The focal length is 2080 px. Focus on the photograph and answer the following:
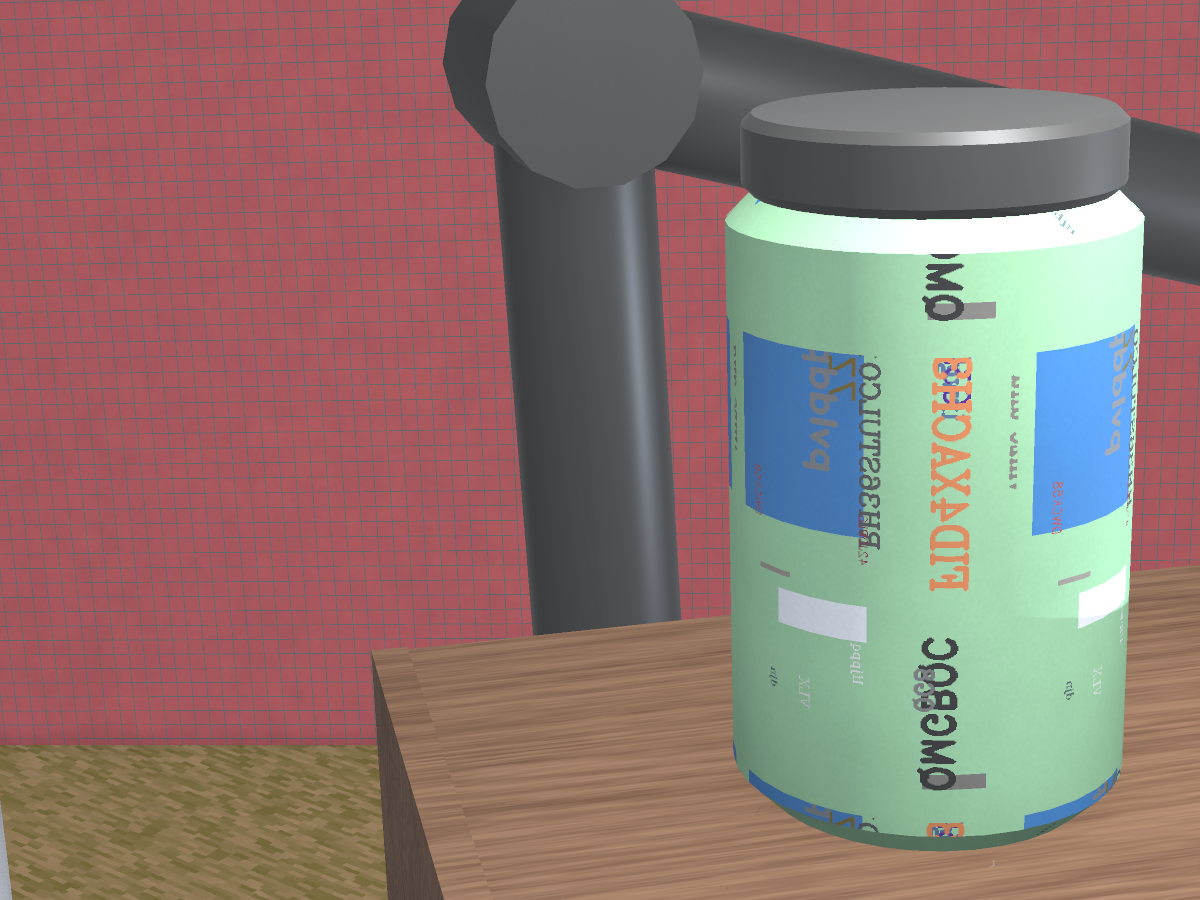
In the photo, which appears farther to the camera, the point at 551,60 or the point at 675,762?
the point at 551,60

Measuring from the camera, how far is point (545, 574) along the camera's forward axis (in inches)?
25.82

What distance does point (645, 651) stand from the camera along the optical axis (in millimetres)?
493

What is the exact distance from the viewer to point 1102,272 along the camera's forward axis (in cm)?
36.4

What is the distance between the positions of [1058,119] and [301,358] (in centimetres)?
352.6

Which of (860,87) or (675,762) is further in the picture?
(860,87)

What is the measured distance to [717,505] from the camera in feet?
12.643

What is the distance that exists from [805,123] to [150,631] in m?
3.768

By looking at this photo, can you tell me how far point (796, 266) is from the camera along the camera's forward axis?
0.366 metres

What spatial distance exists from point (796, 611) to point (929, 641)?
0.026 metres

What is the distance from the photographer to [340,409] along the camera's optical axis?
3.853m

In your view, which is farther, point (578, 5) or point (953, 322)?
point (578, 5)

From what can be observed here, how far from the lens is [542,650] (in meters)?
0.496

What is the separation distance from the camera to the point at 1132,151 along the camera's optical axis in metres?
0.658

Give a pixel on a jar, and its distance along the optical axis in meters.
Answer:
(932,459), 0.364 meters

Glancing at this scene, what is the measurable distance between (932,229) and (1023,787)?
0.347ft

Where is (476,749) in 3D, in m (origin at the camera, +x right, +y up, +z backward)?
(-0.026, -0.064, -0.443)

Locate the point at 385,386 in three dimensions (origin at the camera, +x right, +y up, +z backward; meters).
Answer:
(-0.395, 0.117, -3.835)
